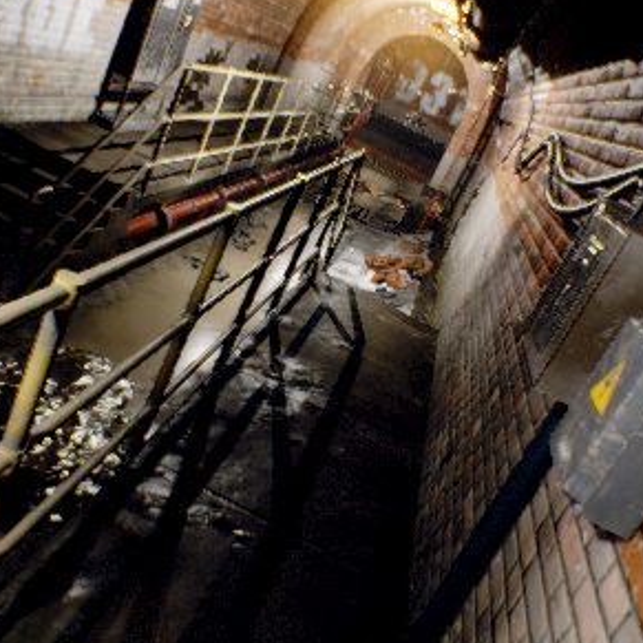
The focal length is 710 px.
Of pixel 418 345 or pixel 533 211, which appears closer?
pixel 533 211

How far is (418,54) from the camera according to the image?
33.6 m

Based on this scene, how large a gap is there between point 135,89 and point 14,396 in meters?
5.58

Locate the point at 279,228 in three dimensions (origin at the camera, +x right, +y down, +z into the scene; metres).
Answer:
(-0.24, -0.54, 4.10)

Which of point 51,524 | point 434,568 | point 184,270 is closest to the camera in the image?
point 434,568

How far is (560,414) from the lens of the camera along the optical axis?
6.78 ft

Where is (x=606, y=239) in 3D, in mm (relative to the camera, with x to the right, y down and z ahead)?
(757, -216, 1855)

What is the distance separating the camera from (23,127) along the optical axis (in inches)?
273

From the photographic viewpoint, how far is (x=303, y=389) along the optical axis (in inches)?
180

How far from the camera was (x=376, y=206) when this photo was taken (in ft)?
56.7

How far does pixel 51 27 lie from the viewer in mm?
6730

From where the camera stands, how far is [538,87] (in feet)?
23.5

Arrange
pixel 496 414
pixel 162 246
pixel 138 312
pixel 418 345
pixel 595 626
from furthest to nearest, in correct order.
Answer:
pixel 138 312 → pixel 418 345 → pixel 496 414 → pixel 162 246 → pixel 595 626

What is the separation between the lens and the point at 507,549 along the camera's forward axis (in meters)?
2.22

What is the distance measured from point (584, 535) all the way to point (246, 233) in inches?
360

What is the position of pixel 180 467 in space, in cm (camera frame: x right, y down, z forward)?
(-66, 68, 331)

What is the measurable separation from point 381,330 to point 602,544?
4.65m

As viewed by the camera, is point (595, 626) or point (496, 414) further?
point (496, 414)

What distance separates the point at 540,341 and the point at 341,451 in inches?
90.1

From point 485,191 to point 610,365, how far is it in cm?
827

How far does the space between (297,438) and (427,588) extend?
132cm

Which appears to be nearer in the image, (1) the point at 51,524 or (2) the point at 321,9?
(1) the point at 51,524

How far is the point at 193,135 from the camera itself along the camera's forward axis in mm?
10100
